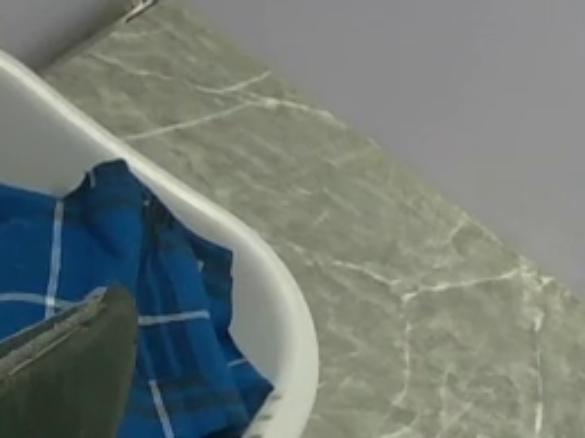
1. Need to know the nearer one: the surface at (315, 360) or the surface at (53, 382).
the surface at (53, 382)
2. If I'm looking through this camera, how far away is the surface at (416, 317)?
approx. 707 mm
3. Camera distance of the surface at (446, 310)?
approx. 730 mm
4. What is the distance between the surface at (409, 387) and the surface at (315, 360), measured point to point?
approx. 250 mm
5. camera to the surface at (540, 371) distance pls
approx. 735 mm
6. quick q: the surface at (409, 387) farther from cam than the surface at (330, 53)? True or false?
false
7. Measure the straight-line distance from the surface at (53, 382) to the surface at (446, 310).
approx. 631 mm
